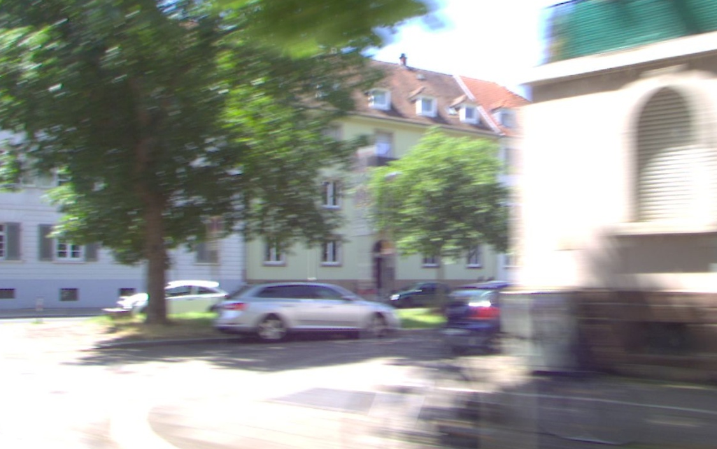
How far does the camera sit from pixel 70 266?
1266 inches

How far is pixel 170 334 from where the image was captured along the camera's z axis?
1657 centimetres

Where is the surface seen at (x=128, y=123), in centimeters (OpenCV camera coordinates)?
(-545, -228, 1594)

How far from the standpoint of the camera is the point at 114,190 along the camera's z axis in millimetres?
17549

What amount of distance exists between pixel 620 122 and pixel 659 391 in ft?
11.1

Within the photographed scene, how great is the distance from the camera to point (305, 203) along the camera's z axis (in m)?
18.0

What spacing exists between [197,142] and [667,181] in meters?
12.3

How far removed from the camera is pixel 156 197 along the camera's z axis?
18166 mm

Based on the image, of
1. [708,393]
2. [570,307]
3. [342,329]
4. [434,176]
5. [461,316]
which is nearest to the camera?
[708,393]

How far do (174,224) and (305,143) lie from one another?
4.44 m

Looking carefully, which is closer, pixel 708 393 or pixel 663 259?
pixel 708 393

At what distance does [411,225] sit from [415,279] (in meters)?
17.3

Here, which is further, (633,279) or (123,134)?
(123,134)

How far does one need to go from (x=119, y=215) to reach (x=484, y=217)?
11934mm

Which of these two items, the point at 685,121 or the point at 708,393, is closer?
the point at 708,393

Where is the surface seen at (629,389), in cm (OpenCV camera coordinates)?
(316, 184, 687)

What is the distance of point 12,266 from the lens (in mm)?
31186

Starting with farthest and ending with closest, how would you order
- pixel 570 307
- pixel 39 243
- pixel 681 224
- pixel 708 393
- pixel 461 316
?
pixel 39 243 → pixel 461 316 → pixel 570 307 → pixel 681 224 → pixel 708 393

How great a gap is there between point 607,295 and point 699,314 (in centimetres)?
114

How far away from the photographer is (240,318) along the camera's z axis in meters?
15.0

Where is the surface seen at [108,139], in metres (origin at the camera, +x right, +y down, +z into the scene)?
(-6.06, -1.95, 16.36)

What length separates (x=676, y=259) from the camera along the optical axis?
7.50 metres

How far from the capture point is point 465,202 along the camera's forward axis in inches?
870
